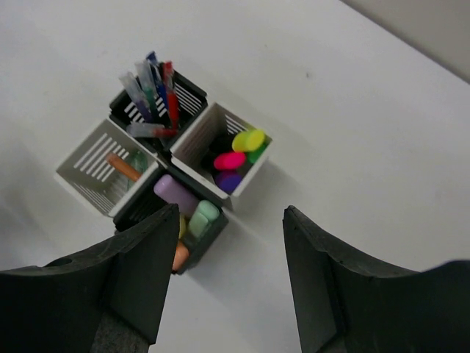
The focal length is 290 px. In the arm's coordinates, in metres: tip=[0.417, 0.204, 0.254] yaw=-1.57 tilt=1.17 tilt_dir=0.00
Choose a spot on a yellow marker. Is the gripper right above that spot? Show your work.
Yellow marker: at (247, 141)
Going straight down, the gripper lands at: (239, 242)
Gap right in the picture ~ 0.010 m
Gap up in the picture ~ 0.091 m
Picture right, in the arm's axes = (cos(yaw), sin(yaw)) = (cos(-1.57), sin(-1.57)) = (0.001, -1.000)
Picture up, in the arm's axes = (-sin(yaw), cos(yaw)) = (1.000, 0.001)
Move = gap right * picture right + gap up * picture up = 0.010 * (0.001, -1.000) + 0.091 * (1.000, 0.001) = (0.091, -0.010) m
Target = tip + move = (0.417, 0.204) + (0.091, -0.010) = (0.508, 0.194) m
Distance to move = sqrt(0.091**2 + (-0.010)**2) = 0.092 m
Lined up (within 0.02 m)? 0.092 >= 0.02, so no
